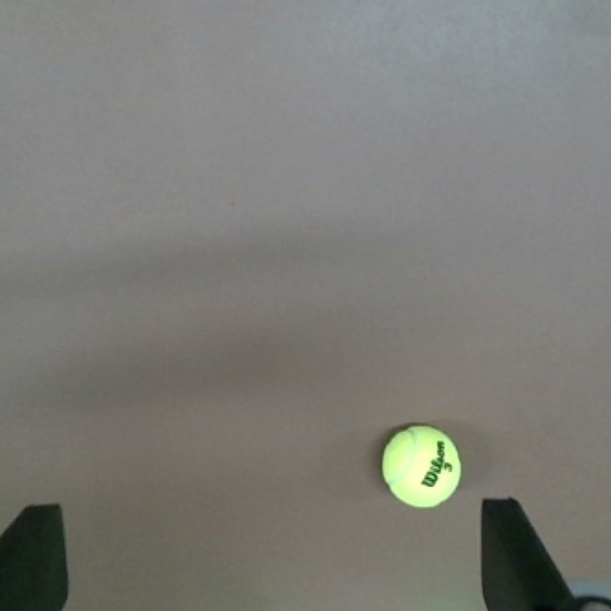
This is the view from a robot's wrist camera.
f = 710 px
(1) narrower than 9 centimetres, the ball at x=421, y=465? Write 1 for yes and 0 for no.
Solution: 1
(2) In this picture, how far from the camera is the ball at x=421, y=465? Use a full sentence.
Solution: From where the picture was taken, the ball at x=421, y=465 is about 23.6 inches away.
